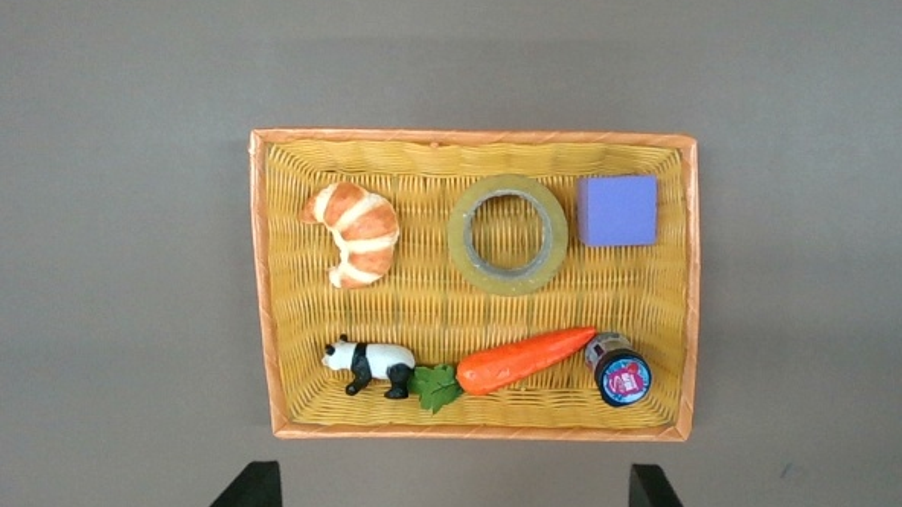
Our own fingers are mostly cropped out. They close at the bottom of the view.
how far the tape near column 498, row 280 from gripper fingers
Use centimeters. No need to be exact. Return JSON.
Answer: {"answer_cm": 39}
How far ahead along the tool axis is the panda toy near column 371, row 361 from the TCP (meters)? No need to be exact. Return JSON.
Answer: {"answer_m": 0.41}
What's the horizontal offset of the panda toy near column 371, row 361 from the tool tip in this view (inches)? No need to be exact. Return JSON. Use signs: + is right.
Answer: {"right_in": -4}
